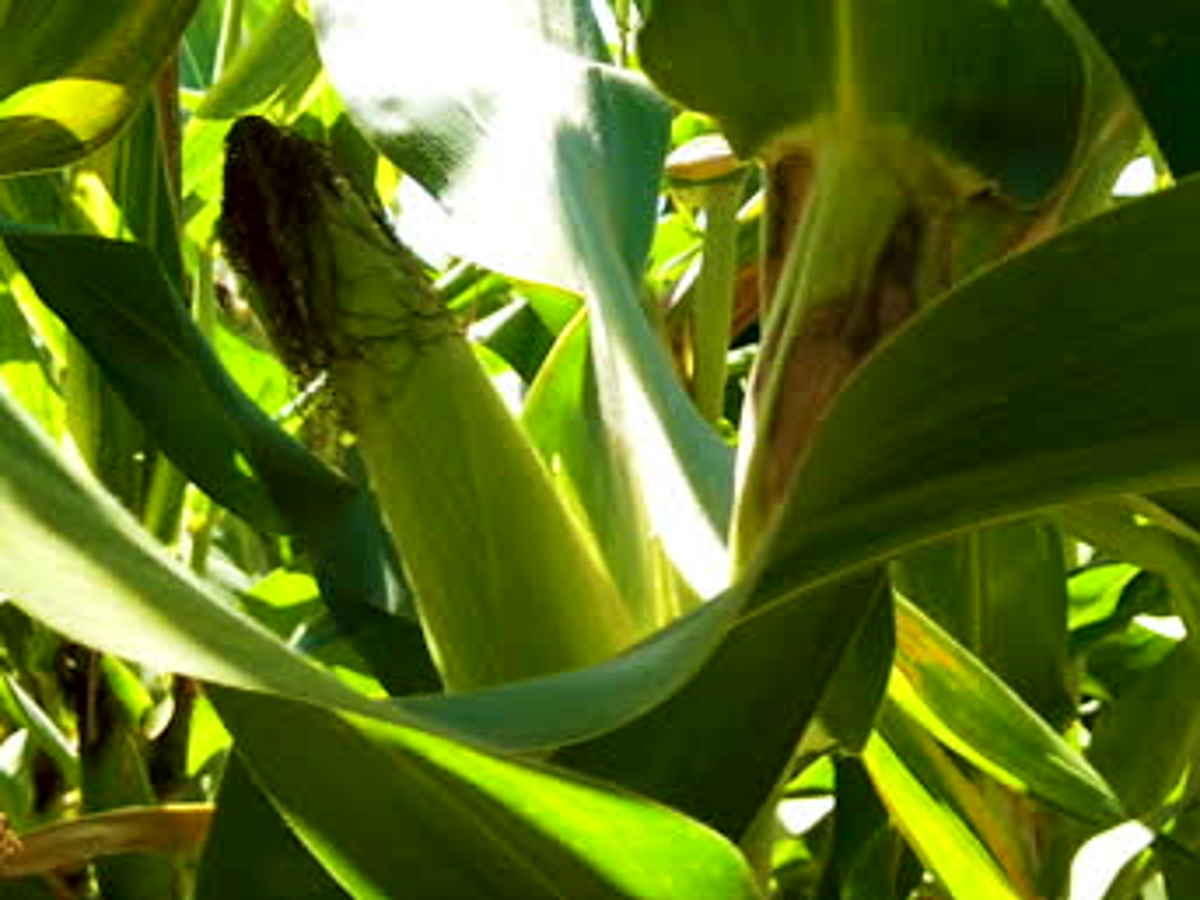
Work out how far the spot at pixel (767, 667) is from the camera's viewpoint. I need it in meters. The spot at pixel (767, 667) sits about 1.262 meters away.
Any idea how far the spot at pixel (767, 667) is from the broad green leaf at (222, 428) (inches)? My estimate is 15.4 inches.
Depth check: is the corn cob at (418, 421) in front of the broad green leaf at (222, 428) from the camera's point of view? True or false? true
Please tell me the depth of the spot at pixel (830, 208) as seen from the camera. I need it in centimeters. Looks like 126.9 centimeters.
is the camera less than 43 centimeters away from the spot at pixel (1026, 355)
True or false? false
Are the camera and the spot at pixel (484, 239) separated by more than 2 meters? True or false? false
